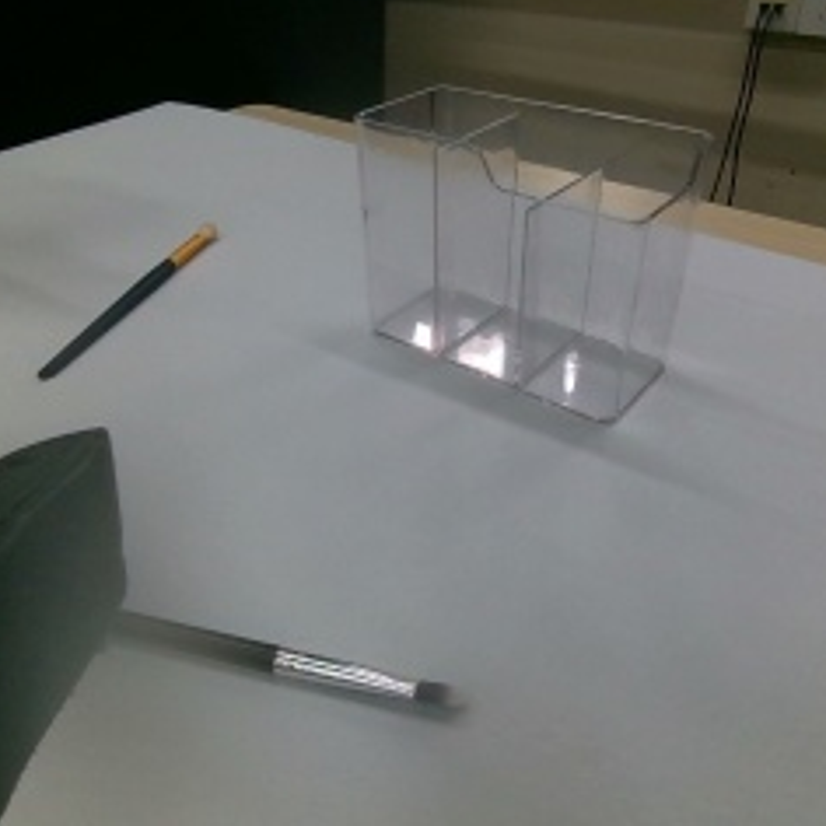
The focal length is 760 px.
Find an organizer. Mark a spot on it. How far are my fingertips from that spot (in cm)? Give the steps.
Where the fingertips would meet: at (475, 448), depth ≈ 11.2 cm
Organizer: at (502, 309), depth ≈ 30.0 cm
Ahead = object depth - fingertip depth = 30.0 - 11.2 = 18.8 cm
Right of the fingertips ≈ 2.6 cm
Down from the fingertips ≈ -4.4 cm
Straight-line distance = √(ahead² + right² + down²) = √(18.8² + 2.6² + (-4.4)²) = 19.5 cm
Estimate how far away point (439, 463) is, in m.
0.282
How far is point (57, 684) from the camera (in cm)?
7.4
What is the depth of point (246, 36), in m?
1.226
